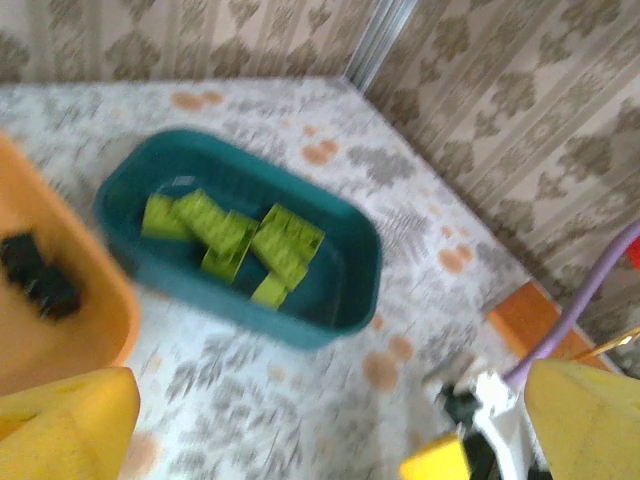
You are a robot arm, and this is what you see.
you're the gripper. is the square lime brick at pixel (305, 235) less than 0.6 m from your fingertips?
Yes.

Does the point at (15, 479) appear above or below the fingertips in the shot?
Below.

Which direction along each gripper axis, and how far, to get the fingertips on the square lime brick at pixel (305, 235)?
Left 0.022 m, down 0.105 m, forward 0.309 m.

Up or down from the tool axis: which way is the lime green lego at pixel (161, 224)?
Down.

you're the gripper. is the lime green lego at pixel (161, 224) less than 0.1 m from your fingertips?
No.

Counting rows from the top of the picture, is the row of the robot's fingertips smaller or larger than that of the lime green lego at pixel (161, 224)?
Larger.

